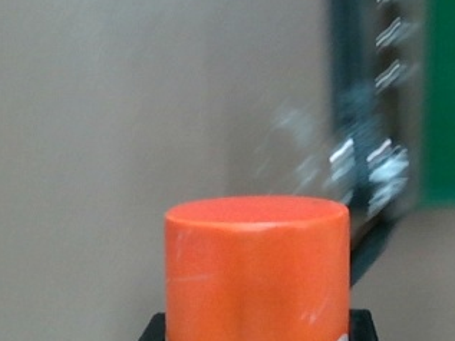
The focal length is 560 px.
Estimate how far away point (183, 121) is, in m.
0.240
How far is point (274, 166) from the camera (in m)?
0.246
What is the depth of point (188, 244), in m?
0.119
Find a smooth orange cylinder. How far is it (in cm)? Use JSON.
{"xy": [256, 264], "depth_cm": 11.5}
